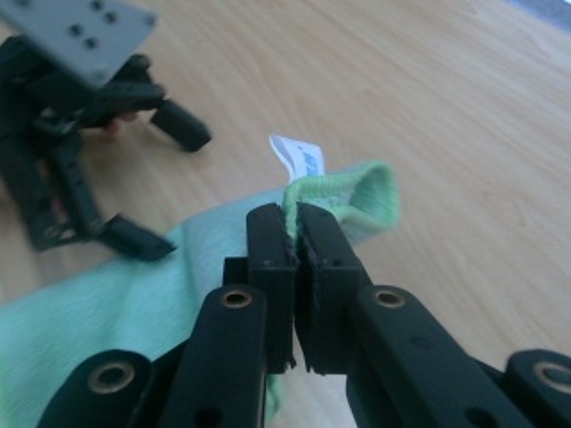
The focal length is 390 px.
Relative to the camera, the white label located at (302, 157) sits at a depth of 0.28m.
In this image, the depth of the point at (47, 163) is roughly 0.19m.
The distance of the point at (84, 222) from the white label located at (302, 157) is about 0.15m.
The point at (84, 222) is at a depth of 0.19m.
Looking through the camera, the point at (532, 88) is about 0.34m away.
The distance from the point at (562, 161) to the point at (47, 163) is 0.34m.
